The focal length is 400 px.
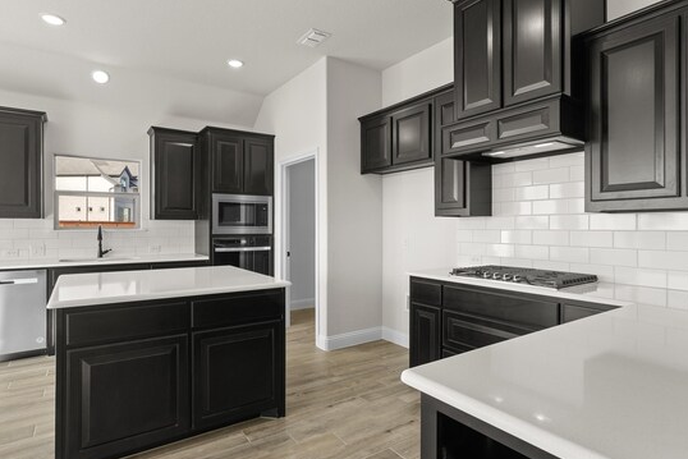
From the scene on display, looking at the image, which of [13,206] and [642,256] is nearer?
[642,256]

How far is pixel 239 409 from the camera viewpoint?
2414 millimetres

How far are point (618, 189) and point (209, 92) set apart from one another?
4478 millimetres

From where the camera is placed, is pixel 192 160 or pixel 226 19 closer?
pixel 226 19

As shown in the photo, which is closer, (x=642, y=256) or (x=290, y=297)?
(x=642, y=256)

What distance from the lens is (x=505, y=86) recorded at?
100 inches

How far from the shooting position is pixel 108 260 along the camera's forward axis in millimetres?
4259

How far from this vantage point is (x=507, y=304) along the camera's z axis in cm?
247

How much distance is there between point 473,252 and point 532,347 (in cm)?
239

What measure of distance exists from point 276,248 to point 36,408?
9.24 feet

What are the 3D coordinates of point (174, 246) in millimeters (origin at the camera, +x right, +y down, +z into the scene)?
(-2216, 217, 5107)

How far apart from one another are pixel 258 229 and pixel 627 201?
3734mm

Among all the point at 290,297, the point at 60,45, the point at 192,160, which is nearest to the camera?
the point at 60,45

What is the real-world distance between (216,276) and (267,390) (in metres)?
0.83

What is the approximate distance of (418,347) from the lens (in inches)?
123

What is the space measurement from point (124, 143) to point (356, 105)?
2.88 meters

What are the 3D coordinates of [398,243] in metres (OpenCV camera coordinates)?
(0.57, 0.15, 4.27)

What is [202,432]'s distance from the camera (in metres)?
2.38

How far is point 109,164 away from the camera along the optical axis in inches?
186

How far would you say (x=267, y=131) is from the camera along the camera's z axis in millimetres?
5280

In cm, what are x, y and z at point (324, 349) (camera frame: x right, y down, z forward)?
(-21, 123, 406)

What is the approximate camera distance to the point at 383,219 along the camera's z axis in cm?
446

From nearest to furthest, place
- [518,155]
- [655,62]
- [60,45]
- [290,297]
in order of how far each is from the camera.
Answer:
[655,62], [518,155], [60,45], [290,297]
